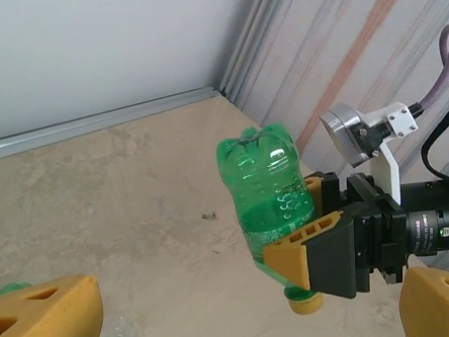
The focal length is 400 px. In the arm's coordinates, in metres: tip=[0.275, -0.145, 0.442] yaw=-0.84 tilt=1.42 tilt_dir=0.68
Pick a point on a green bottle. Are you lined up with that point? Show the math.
Green bottle: pixel (266, 190)
Spot straight below the gripper: below the picture
Error right in the picture ≈ 0.054 m
Error up in the picture ≈ 0.164 m
Picture right, in the arm's axes = (cos(yaw), sin(yaw)) = (cos(-0.84), sin(-0.84)) = (0.667, -0.745)
Picture up, in the arm's axes = (-sin(yaw), cos(yaw)) = (0.745, 0.667)
Move = error right · picture right + error up · picture up = 0.054 · (0.667, -0.745) + 0.164 · (0.745, 0.667) = (0.158, 0.069) m
Goal = tip + move = (0.275, -0.145) + (0.158, 0.069) = (0.433, -0.076) m
Distance to move = √(0.158² + 0.069²) = 0.172 m
Lined up (within 0.02 m)? 0.172 ≥ 0.02, so no
